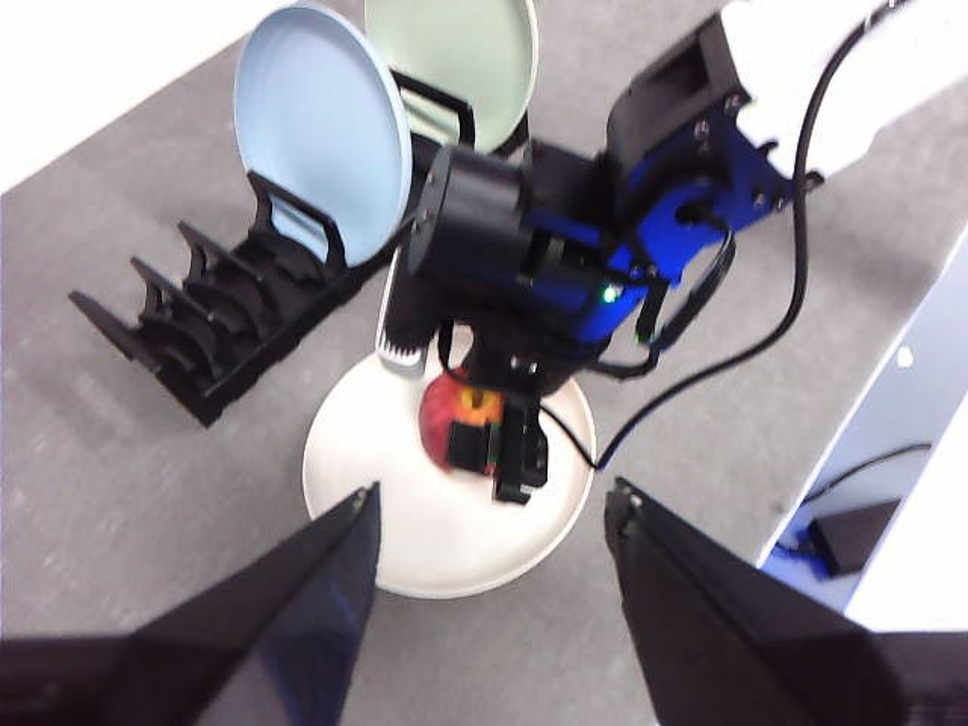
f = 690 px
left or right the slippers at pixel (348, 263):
not in this picture
